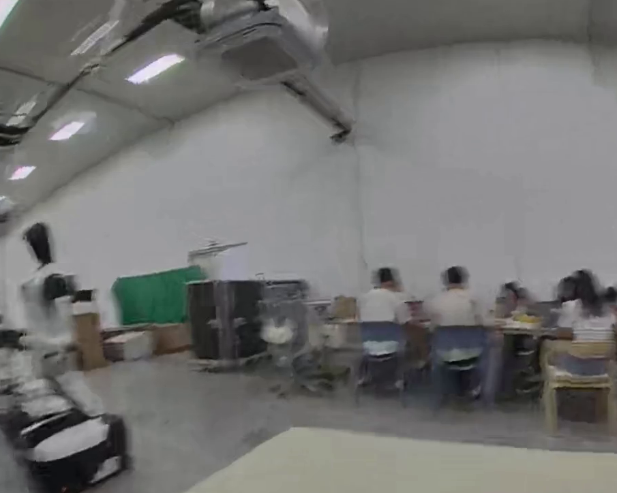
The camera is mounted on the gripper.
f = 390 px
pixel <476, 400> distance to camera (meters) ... 3.26
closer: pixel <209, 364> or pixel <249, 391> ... pixel <249, 391>
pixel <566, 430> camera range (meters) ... 2.22
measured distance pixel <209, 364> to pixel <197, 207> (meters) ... 3.92
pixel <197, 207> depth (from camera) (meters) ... 8.61
